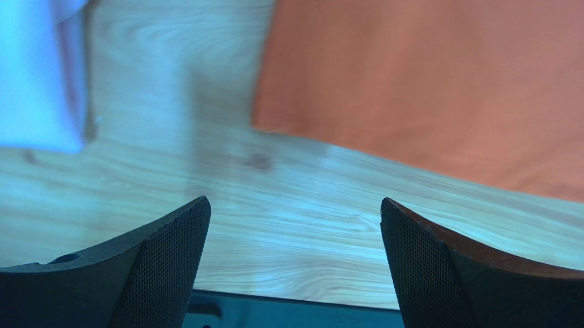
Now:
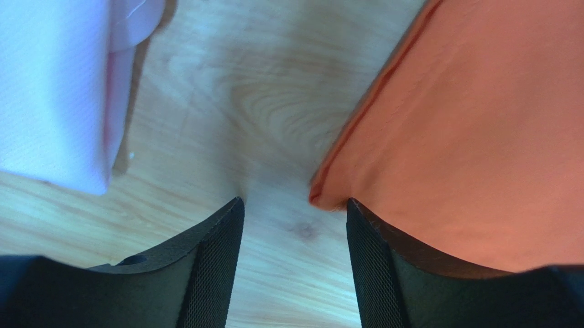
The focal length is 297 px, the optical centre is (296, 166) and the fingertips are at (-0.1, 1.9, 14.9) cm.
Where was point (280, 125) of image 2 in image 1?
[212, 65]
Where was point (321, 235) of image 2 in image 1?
[277, 164]
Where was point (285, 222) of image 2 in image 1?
[241, 157]
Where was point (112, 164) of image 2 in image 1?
[82, 126]
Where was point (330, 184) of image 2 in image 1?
[265, 109]
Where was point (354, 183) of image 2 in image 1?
[285, 104]
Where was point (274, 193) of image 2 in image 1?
[224, 130]
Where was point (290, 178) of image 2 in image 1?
[232, 112]
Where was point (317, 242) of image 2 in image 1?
[276, 171]
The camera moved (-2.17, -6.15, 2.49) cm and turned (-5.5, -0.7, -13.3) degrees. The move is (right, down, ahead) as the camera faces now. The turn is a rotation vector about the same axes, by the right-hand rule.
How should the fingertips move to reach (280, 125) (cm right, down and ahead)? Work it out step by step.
Same point in image 1: (212, 65)
Lens distortion: small
Corrected for the turn = (212, 65) rotated by (5.5, 0.7, 13.3) degrees = (242, 15)
Shift in y = 15 - 125 = -110 px
Pixels from centre = 15 - 166 = -151 px
Depth = (focal length * move down - pixels from centre * move ahead) / shift = (297 * (-6.15) - (-151) * 2.49) / (-110) = (-1826.55 - (-375.99)) / (-110) = -1450.56 / (-110) = 13.2 cm
Right of the camera = (x - centre x) * depth / focal length = (280 - 296) * 13.2 / 297 = -0.7 cm
Down from the camera = (y - centre y) * depth / focal length = (125 - 166) * 13.2 / 297 = -1.8 cm
Offset = (right, down, depth) - fingertips = (-0.7, -1.8, 13.2) - (-0.1, 1.9, 14.9) = (-0.6, -3.7, -1.7) cm
Would closing now pinch that exact spot? no
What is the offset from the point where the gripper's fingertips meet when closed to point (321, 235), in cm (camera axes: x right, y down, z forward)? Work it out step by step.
Same point in image 1: (277, 164)
Lens distortion: small
Corrected for the turn = (277, 164) rotated by (5.5, 0.7, 13.3) degrees = (285, 132)
Shift in y = 132 - 235 = -103 px
Pixels from centre = 132 - 166 = -34 px
Depth = (focal length * move down - pixels from centre * move ahead) / shift = (297 * (-6.15) - (-34) * 2.49) / (-103) = (-1826.55 - (-84.66)) / (-103) = -1741.89 / (-103) = 16.9 cm
Right of the camera = (x - centre x) * depth / focal length = (321 - 296) * 16.9 / 297 = 1.4 cm
Down from the camera = (y - centre y) * depth / focal length = (235 - 166) * 16.9 / 297 = 3.9 cm
Offset = (right, down, depth) - fingertips = (1.4, 3.9, 16.9) - (-0.1, 1.9, 14.9) = (1.5, 2.0, 2.0) cm
Would closing now pinch that exact spot? no
